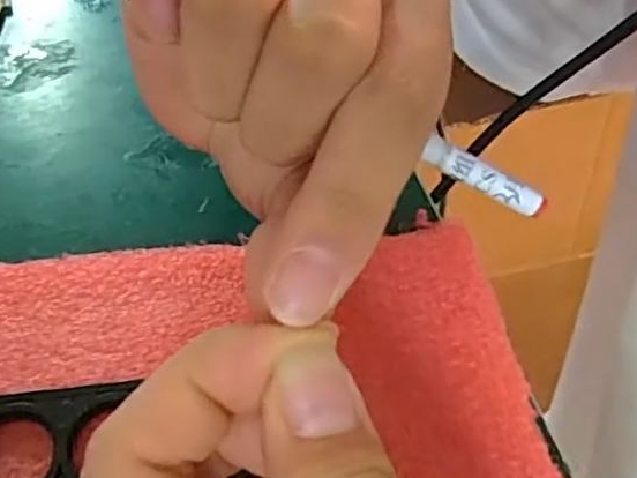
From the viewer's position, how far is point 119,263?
23.7cm

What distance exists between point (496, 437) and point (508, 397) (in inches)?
0.48

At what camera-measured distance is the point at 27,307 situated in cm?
22.5

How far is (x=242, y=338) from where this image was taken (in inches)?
4.87

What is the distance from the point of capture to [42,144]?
28.6 centimetres

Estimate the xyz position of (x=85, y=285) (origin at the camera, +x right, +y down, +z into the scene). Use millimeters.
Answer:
(-76, 15, 231)

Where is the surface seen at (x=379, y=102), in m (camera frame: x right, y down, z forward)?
(0.010, -0.025, 0.131)

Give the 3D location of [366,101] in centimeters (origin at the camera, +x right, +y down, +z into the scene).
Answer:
(0.8, -2.5, 13.1)

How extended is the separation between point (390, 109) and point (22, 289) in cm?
15.1

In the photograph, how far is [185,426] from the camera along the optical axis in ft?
0.389

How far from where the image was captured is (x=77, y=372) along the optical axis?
212mm

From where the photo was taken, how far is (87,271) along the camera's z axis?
234 millimetres

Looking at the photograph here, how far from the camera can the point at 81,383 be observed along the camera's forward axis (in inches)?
8.28

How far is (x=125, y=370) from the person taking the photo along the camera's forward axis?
0.701 feet
